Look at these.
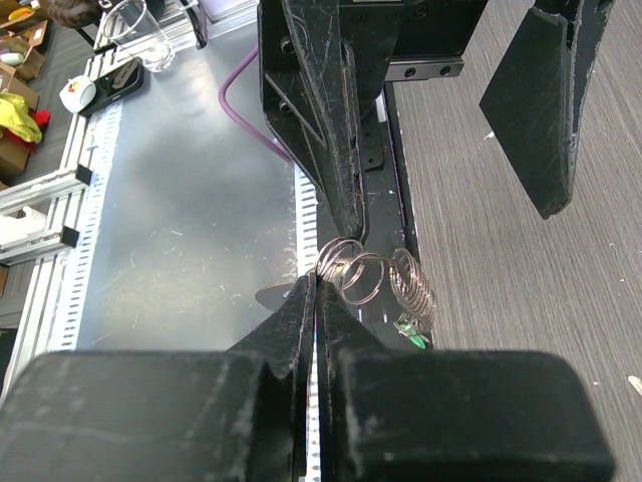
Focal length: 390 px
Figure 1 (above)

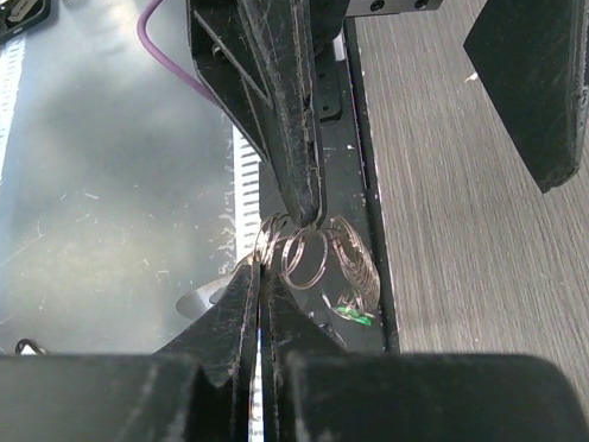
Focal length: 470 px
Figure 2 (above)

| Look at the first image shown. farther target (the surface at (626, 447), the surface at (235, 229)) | the surface at (235, 229) |
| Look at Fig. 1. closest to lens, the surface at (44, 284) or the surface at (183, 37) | the surface at (44, 284) |
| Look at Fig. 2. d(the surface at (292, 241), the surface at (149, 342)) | 32.1 cm |
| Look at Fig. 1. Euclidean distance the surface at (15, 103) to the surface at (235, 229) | 233.0 cm |
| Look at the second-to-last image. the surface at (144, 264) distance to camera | 54.4 cm |
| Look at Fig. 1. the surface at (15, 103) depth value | 209.8 cm |
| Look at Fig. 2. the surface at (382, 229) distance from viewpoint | 41.1 cm |
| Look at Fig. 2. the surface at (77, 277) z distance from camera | 48.9 cm |
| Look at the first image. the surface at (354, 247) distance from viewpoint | 15.9 cm |
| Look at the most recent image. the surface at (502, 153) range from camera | 40.0 cm |
